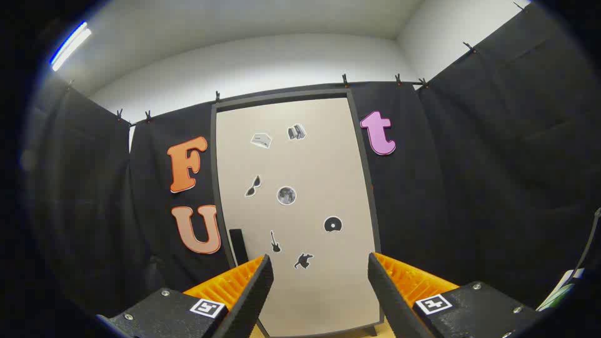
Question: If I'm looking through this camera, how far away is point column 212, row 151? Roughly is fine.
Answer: 46 centimeters.

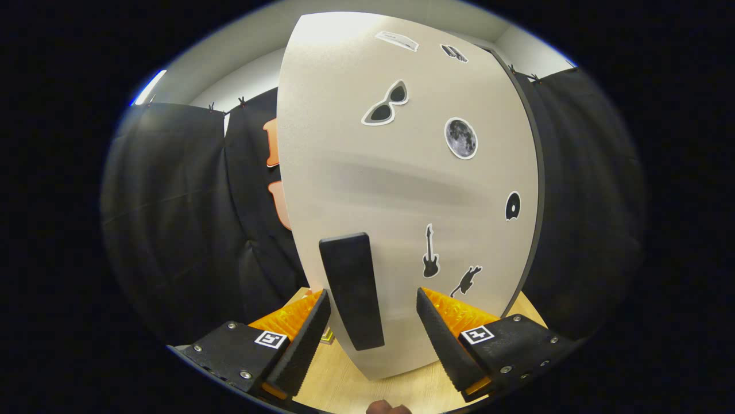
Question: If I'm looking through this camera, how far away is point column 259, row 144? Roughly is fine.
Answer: 70 centimeters.

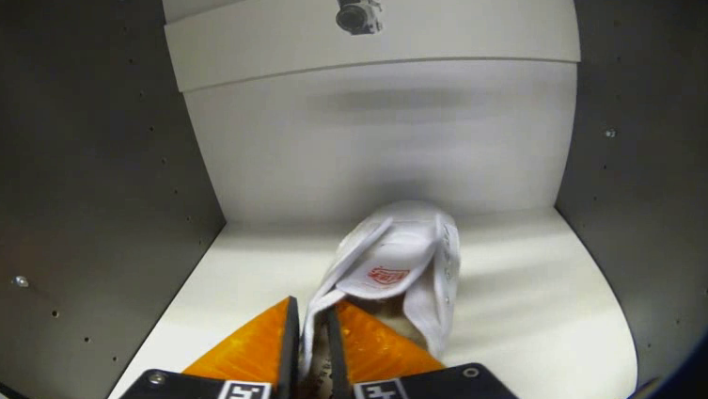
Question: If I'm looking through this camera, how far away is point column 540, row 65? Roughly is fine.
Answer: 19 centimeters.

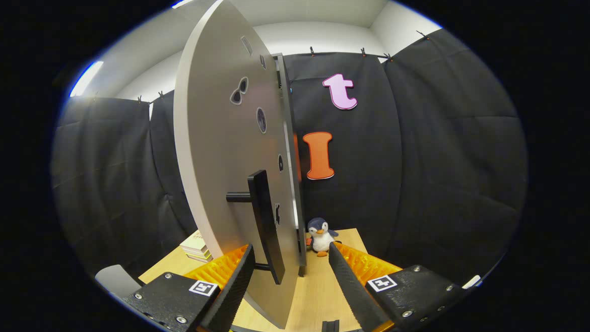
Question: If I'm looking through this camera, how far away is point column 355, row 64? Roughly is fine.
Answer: 75 centimeters.

